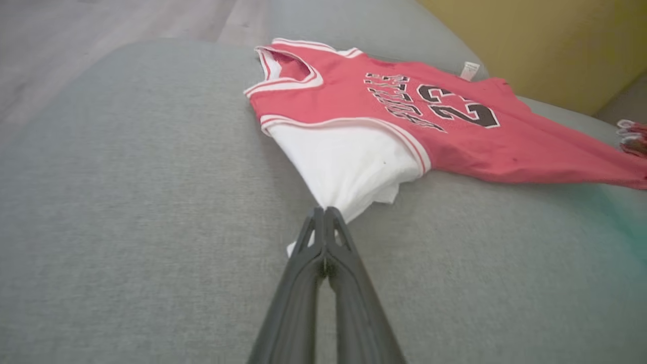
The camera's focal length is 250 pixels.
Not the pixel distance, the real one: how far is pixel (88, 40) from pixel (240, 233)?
1321 mm.
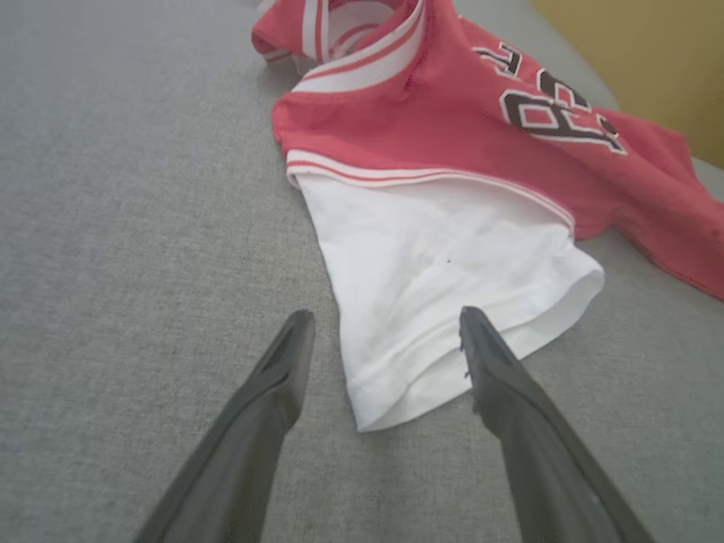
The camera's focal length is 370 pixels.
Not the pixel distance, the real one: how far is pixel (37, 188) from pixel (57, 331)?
68 mm.
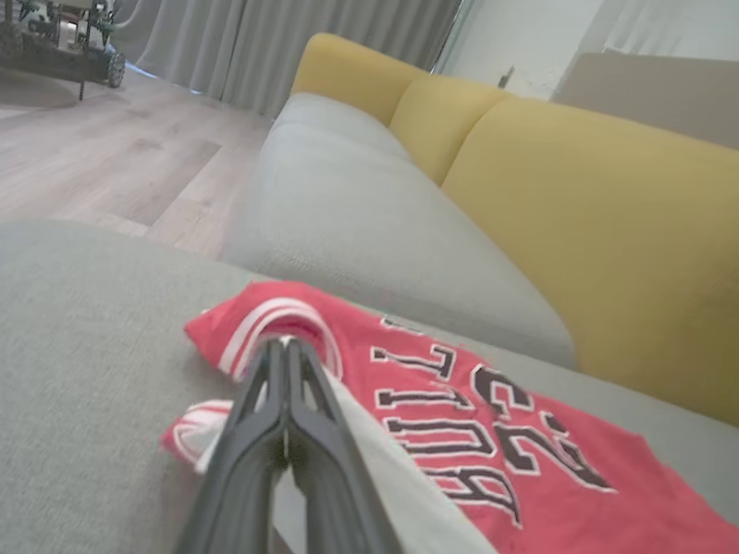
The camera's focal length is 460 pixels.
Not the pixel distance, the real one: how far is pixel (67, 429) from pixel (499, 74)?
2407 mm.
